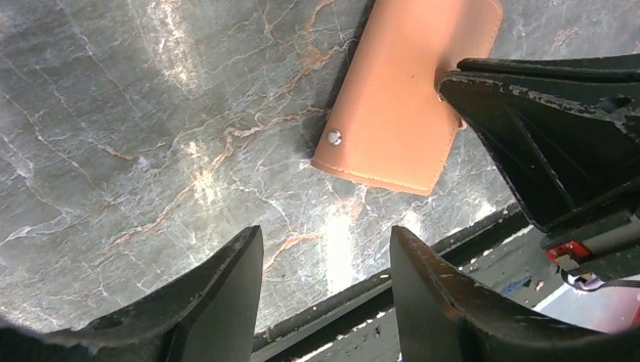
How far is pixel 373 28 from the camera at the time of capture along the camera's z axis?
18.3 centimetres

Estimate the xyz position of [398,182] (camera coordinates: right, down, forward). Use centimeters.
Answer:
(3.8, 0.1, 21.4)

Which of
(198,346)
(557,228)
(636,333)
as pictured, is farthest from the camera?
(557,228)

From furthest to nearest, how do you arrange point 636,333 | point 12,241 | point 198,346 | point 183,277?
point 12,241 > point 183,277 > point 198,346 > point 636,333

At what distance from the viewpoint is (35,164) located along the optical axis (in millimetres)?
141

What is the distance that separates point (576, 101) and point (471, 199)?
152 millimetres

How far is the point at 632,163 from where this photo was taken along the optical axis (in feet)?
0.482

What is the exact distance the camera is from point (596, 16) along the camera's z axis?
0.296 metres

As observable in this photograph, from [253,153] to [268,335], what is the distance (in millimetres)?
107

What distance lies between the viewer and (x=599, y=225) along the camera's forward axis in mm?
150

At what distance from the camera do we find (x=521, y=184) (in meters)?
0.189

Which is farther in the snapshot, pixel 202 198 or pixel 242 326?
pixel 202 198

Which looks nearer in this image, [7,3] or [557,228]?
[7,3]

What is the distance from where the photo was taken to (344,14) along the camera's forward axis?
183 mm

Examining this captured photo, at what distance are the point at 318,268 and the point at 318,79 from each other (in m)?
0.101

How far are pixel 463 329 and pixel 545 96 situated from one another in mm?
122

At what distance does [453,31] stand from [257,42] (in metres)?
0.091

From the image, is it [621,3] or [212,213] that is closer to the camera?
[212,213]

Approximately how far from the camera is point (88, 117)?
144mm

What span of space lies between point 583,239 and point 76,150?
0.589 feet

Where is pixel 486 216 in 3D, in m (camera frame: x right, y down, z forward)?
(0.121, 0.026, 0.317)

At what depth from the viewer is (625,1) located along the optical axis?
1.015ft

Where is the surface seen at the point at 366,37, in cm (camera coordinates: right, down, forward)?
(1.9, -6.0, 18.5)
